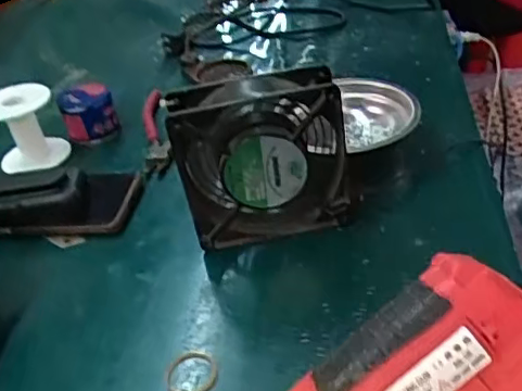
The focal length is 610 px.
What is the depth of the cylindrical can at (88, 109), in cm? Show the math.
Endpoints: (78, 84), (98, 143)
True span ≈ 6.3 cm
Span in pixels = √((98 − 78)² + (143 − 84)²) = 62 px
Depth = focal length × true span ÷ span in pixels = 610 × 6.3 ÷ 62 = 62.0 cm
